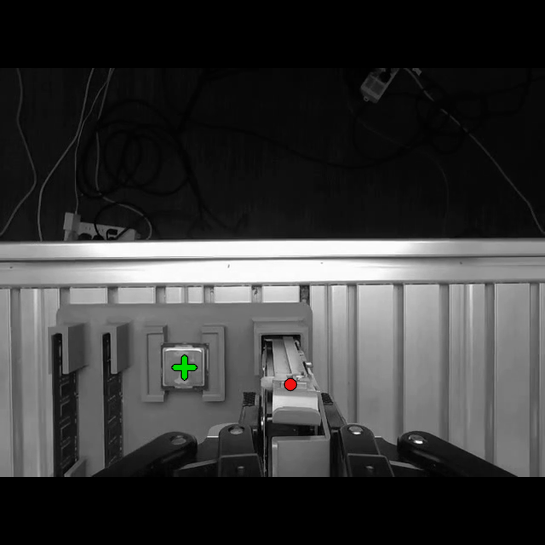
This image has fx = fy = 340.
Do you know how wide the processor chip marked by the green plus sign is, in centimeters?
I'd estimate 3.6 cm.

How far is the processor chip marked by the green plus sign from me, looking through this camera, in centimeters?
Around 26.0 cm.

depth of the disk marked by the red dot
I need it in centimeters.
The depth is 14.6 cm.

